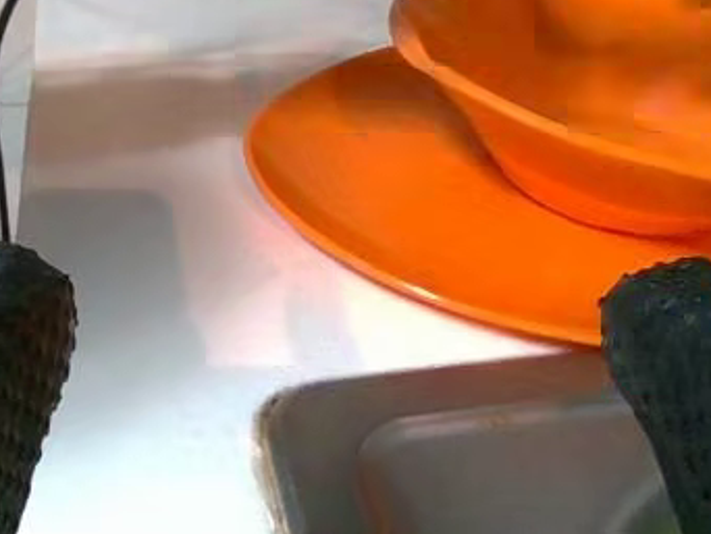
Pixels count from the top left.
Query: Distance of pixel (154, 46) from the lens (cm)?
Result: 41.3
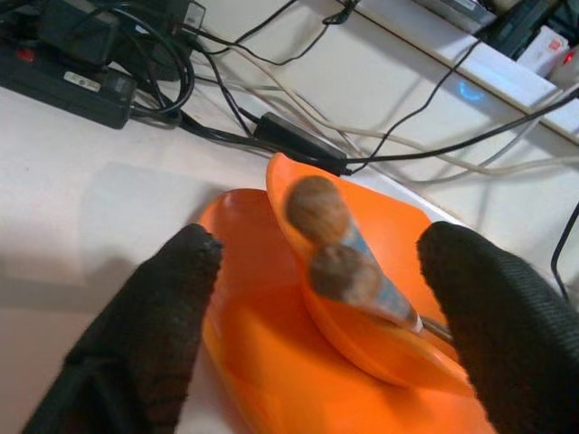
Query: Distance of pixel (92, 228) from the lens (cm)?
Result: 19.5
